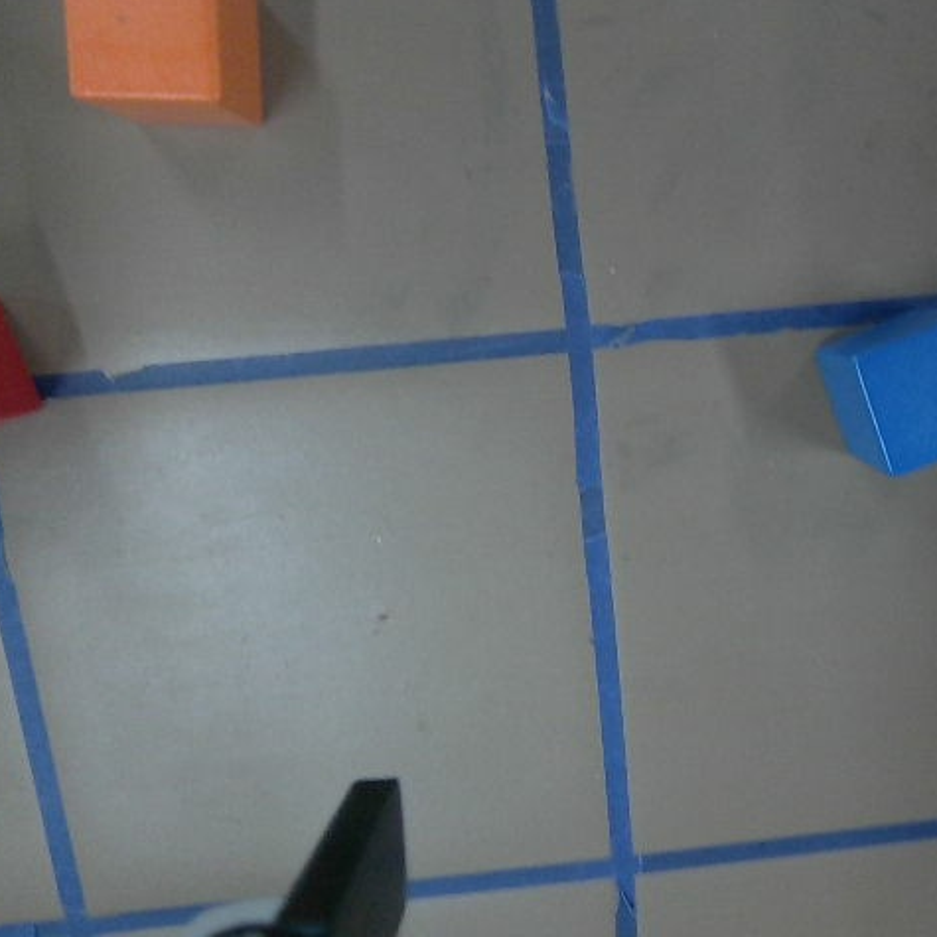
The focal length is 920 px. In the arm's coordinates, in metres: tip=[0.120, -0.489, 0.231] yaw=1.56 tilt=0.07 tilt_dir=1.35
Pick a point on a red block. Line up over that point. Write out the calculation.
Red block: at (4, 393)
Spot straight below the gripper: (601, 532)
Gap right in the image ≈ -0.226 m
Gap up in the image ≈ 0.066 m
Image right, in the arm's axes = (cos(yaw), sin(yaw)) = (cos(1.56), sin(1.56)) = (0.011, 1.000)
Image up, in the arm's axes = (-sin(yaw), cos(yaw)) = (-1.000, 0.011)
Move = gap right × image right + gap up × image up = -0.226 × (0.011, 1.000) + 0.066 × (-1.000, 0.011) = (-0.068, -0.225) m
Target = tip + move = (0.120, -0.489) + (-0.068, -0.225) = (0.052, -0.714) m
Length of the move = √((-0.068)² + (-0.225)²) = 0.235 m
Already lined up (within 0.02 m)? 0.235 ≥ 0.02, so no
